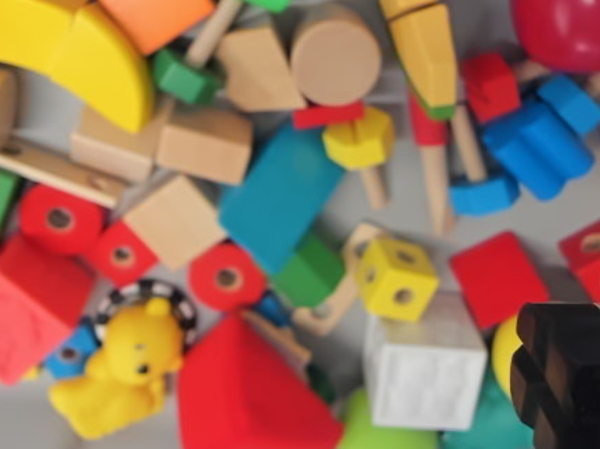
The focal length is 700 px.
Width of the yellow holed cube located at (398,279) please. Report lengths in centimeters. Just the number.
4.3

